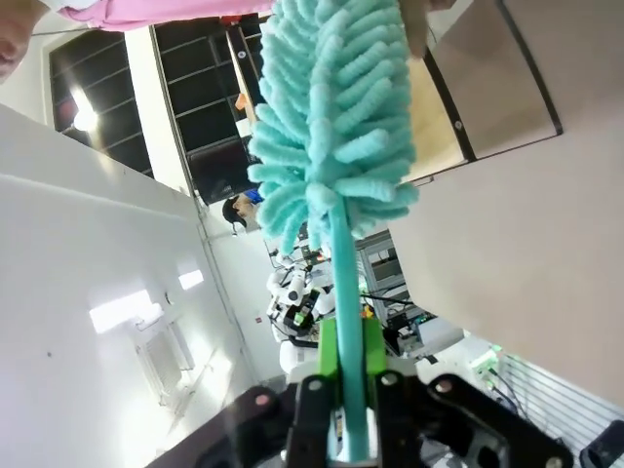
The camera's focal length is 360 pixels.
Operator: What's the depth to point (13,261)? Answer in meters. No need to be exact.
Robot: 1.51
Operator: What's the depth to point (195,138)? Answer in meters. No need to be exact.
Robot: 6.17
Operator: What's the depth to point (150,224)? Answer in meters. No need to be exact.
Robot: 4.01
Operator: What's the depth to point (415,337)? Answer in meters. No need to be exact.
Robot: 2.40
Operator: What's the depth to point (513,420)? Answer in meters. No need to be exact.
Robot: 0.08
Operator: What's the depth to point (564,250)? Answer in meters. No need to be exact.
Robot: 0.39
